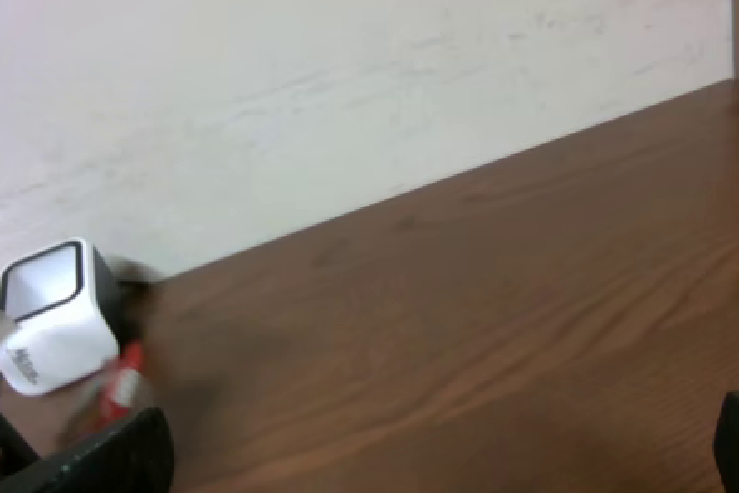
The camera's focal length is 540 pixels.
Would a 370 mm advance of the TCP along its approach vector fall short of the packet? (Y/N)
Answer:
N.
How far does the scanner sit from the gripper fingertips? A rough figure will do. Answer in a sentence.
Answer:
I estimate 450 mm.
teleop check: sideways distance from claw to the packet? A rough figure will do. Tell me briefly.
Answer:
Probably 254 mm to the left.
